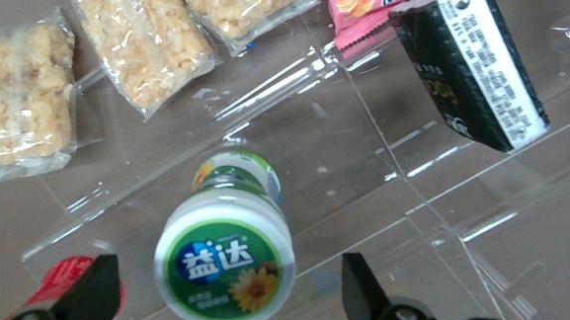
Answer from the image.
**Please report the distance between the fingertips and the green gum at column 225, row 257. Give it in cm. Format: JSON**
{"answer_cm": 1.1}

